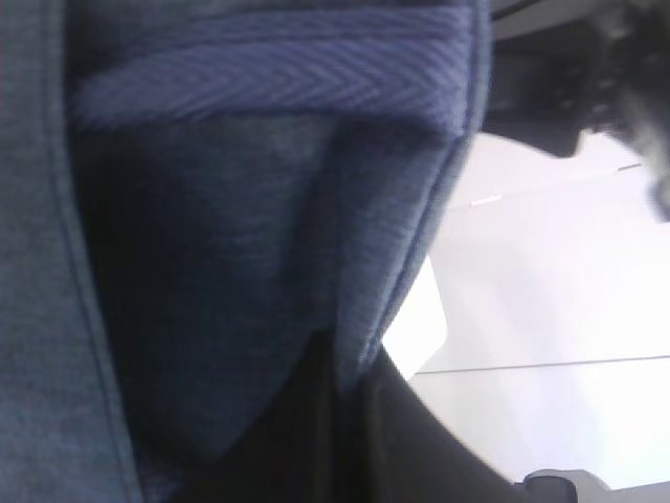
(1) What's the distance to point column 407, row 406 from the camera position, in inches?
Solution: 3.4 inches.
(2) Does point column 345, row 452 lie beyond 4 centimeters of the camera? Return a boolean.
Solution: True
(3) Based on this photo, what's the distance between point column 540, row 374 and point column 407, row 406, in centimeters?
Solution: 80.8 centimeters.
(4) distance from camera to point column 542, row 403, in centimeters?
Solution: 79.7 centimeters.
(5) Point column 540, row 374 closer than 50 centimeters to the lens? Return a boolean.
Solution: False
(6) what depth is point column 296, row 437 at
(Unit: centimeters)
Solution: 7.6 centimeters.
